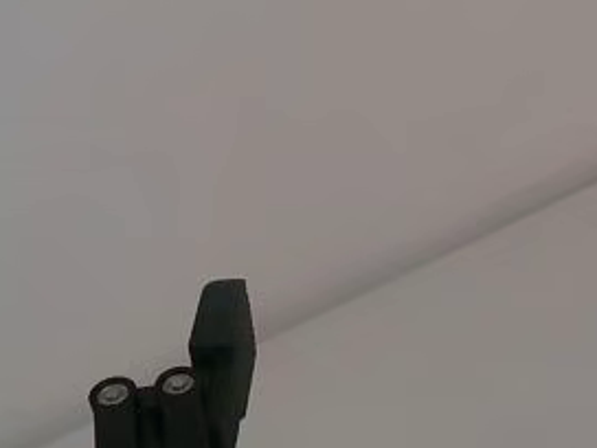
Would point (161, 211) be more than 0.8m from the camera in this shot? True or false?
False

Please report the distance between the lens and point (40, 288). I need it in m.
About 0.349m from the camera.

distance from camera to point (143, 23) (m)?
0.315m.

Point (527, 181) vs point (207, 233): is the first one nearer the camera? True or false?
False

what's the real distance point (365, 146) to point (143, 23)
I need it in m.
Looks like 0.109m.

